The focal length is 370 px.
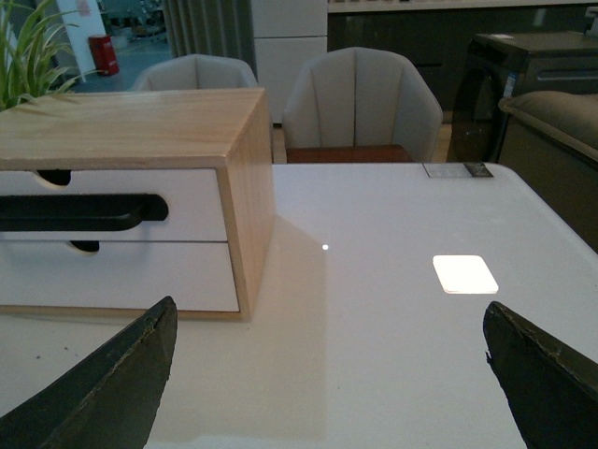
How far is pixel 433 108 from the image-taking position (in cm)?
107.2

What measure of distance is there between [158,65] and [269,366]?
1125 millimetres

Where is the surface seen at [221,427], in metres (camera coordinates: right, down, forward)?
(-0.074, 0.190, 0.353)

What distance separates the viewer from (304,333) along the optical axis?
44.2cm

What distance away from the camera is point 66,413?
6.1 cm

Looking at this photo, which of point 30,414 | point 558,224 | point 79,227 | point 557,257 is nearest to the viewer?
point 30,414

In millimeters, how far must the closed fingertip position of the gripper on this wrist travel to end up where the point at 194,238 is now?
300

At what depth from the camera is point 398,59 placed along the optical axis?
1.103 m

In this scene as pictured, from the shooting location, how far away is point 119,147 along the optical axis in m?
0.356

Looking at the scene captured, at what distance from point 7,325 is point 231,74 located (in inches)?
38.39

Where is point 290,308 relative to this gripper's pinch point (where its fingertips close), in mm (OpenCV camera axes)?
(-20, 79, 376)

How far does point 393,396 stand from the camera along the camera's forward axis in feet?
1.232

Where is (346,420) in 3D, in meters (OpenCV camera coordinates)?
(0.045, 0.185, 0.357)

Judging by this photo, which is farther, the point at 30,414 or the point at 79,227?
the point at 79,227

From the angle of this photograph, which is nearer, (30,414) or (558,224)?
(30,414)

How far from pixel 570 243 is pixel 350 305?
39.2cm

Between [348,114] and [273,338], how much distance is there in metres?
0.886

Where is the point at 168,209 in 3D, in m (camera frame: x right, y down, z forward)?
(-0.127, -0.019, 0.361)

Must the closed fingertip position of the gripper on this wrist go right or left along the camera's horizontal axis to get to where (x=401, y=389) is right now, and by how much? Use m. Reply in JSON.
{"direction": "right", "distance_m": 0.097}

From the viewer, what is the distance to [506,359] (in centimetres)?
8.9

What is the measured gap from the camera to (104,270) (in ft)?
1.343

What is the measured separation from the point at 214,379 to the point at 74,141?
28.5 centimetres

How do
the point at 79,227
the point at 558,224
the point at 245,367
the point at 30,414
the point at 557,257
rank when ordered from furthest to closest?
the point at 558,224
the point at 557,257
the point at 245,367
the point at 79,227
the point at 30,414

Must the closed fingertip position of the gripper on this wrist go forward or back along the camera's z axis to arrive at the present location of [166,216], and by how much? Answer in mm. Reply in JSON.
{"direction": "forward", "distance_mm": 261}

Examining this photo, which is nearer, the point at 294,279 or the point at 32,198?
the point at 32,198

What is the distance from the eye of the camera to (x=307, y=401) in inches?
14.68

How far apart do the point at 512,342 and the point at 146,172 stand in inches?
12.97
